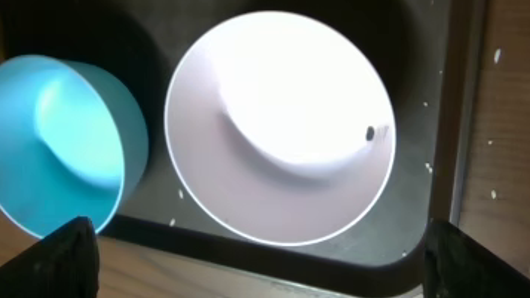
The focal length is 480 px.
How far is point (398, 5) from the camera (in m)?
0.254
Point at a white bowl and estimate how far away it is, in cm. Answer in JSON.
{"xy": [282, 132], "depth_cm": 28.6}
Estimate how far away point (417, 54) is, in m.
0.255
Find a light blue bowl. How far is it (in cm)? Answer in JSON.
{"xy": [58, 125], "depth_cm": 34.5}
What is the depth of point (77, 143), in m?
0.342
